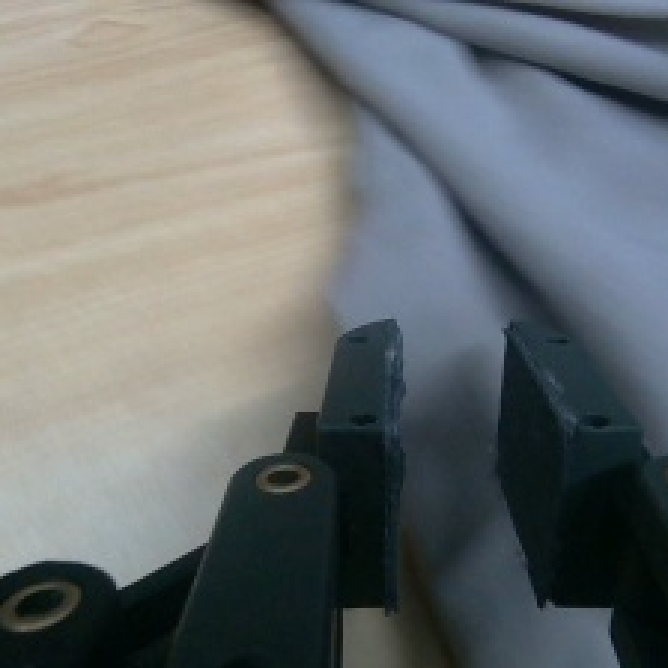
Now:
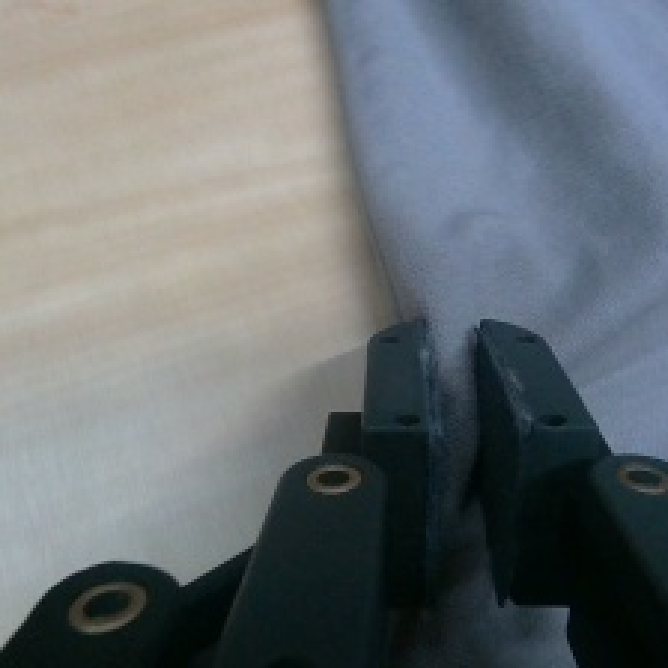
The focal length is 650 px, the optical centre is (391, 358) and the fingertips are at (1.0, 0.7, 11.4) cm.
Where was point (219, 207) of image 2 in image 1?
[261, 174]
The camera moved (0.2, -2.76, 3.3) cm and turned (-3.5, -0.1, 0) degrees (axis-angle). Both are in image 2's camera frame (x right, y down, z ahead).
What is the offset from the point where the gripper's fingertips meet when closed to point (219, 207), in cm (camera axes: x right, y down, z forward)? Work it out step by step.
Match in image 1: (261, 174)
Lens distortion: small
With the camera's turn undone = (261, 174) rotated by (3.5, 0.1, 0) degrees = (260, 130)
Disparity in y = 130 - 207 = -77 px
Pixels from centre = 130 - 358 = -228 px
Depth = (focal length * move down - pixels from centre * move ahead) / disparity = (650 * (-2.76) - (-228) * 3.3) / (-77) = (-1794 - (-752.4)) / (-77) = -1041.6 / (-77) = 13.5 cm
Right of the camera = (x - centre x) * depth / focal length = (219 - 391) * 13.5 / 650 = -3.6 cm
Down from the camera = (y - centre y) * depth / focal length = (207 - 358) * 13.5 / 650 = -3.1 cm
Offset = (right, down, depth) - fingertips = (-3.6, -3.1, 13.5) - (1.0, 0.7, 11.4) = (-4.6, -3.8, 2.1) cm
Is that point where the fingertips would close? no
